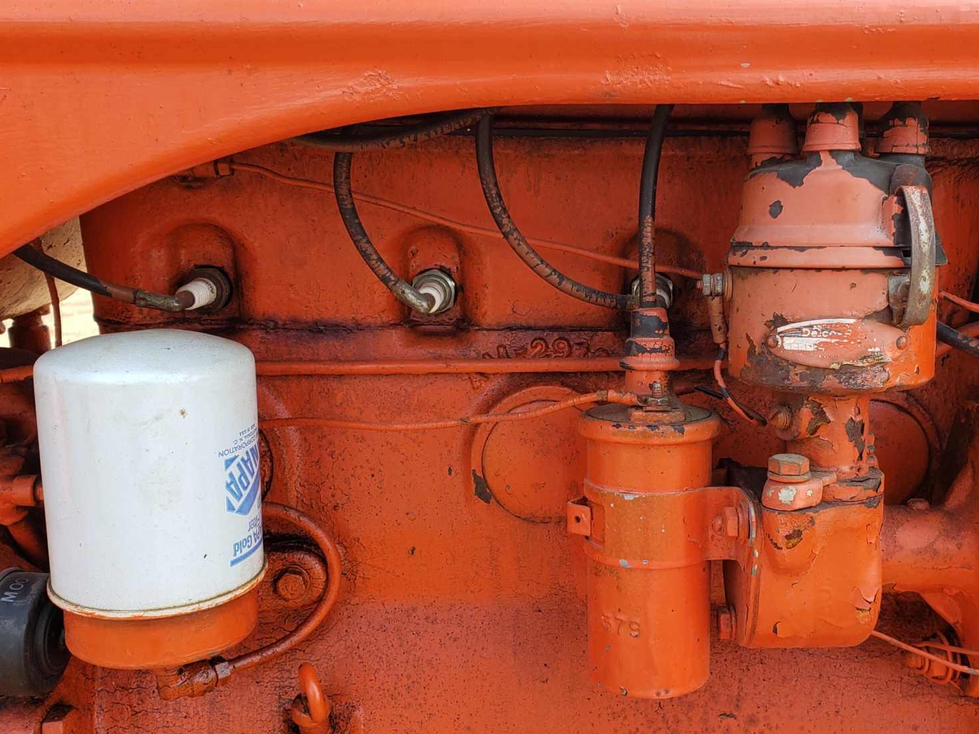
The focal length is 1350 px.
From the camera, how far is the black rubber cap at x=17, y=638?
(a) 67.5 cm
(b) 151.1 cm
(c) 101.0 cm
a
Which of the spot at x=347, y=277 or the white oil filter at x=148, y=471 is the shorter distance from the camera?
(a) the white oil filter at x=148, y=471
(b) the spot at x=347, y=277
a
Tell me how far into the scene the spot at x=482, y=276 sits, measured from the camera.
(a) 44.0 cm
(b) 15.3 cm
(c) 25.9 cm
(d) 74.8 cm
d
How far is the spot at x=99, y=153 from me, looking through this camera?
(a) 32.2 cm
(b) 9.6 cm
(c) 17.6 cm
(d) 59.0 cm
d
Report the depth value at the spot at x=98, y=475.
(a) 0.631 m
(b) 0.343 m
a
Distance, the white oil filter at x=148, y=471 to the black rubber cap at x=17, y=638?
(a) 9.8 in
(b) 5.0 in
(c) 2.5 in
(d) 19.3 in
b
